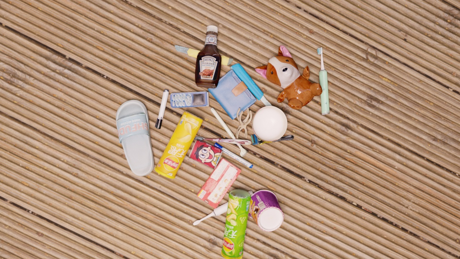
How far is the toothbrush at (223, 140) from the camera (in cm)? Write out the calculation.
Opposite edges: (194, 138), (251, 142)
Physical size across the line of sight ≈ 18.7 cm
Size in pixels = √((251 − 194)² + (142 − 138)²) = 57 px
Focal length ≈ 330 px
Distance = focal length × physical size / size in pixels = 330 × 18.7 / 57 = 108.3 cm
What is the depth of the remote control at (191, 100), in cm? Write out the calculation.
Opposite edges: (170, 100), (208, 98)
Physical size across the line of sight ≈ 12.5 cm
Size in pixels = √((208 − 170)² + (100 − 98)²) = 38 px
Distance = focal length × physical size / size in pixels = 330 × 12.5 / 38 = 108.6 cm
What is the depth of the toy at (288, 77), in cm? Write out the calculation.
Opposite edges: (272, 56), (306, 104)
Physical size across the line of sight ≈ 18.6 cm
Size in pixels = √((306 − 272)² + (104 − 56)²) = 59 px
Distance = focal length × physical size / size in pixels = 330 × 18.6 / 59 = 104.0 cm
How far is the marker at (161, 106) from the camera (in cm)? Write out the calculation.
Opposite edges: (167, 89), (157, 128)
Physical size across the line of sight ≈ 13.2 cm
Size in pixels = √((167 − 157)² + (128 − 89)²) = 40 px
Distance = focal length × physical size / size in pixels = 330 × 13.2 / 40 = 108.9 cm
